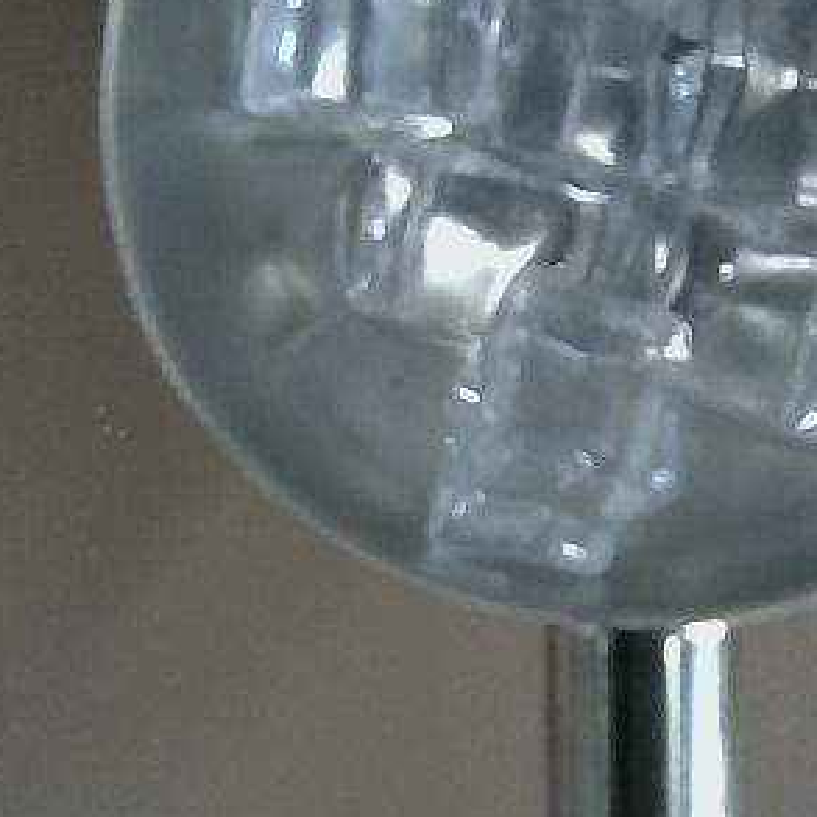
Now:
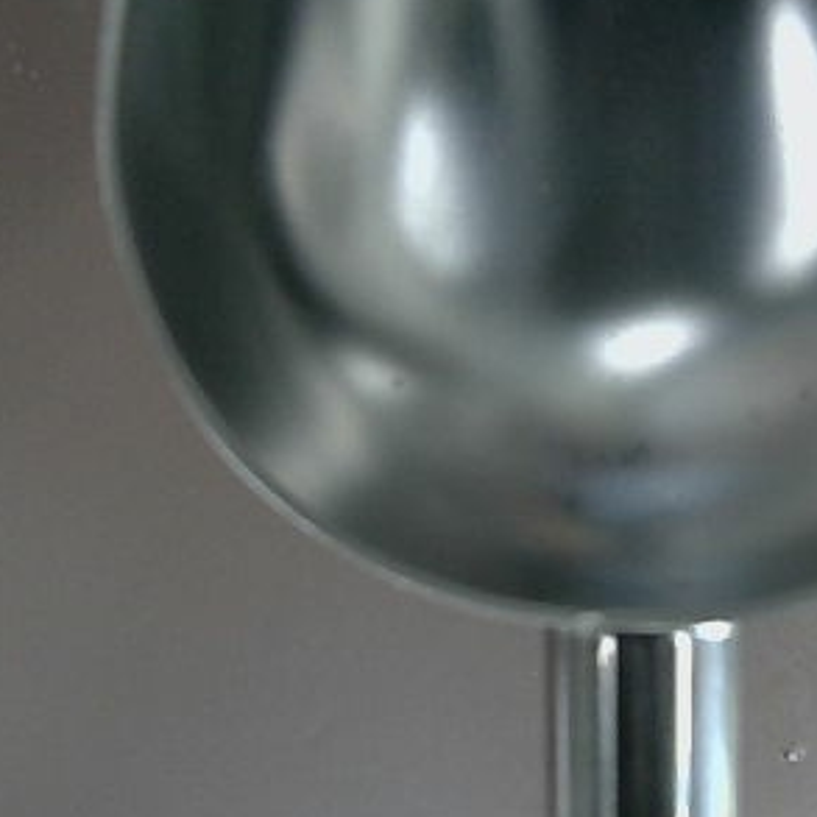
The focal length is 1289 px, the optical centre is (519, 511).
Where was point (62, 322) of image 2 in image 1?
[153, 682]
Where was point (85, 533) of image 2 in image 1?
out of view
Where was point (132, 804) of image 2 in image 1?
out of view
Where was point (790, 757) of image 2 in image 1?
out of view
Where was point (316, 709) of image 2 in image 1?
out of view
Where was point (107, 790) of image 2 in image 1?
out of view
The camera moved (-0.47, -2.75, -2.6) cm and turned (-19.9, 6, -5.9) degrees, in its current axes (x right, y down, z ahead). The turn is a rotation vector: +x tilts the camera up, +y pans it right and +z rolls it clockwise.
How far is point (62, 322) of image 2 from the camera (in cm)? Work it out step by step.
Same point in image 1: (153, 682)
Lens distortion: small
Without the rotation = (153, 682) rotated by (19.9, -6, 5.9) degrees = (-1, 178)
Parallax in y = 178 - 322 = -144 px
Pixels from centre = 178 - 511 = -333 px
Depth = (focal length × move down - pixels from centre × move ahead) / parallax = (1289 × (-2.75) - (-333) × (-2.6)) / (-144) = (-3544.75 - 865.8) / (-144) = -4410.55 / (-144) = 30.6 cm
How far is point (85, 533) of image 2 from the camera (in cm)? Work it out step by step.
Same point in image 1: out of view, so can't triangulate
Estimated depth ≈ 34.3 cm
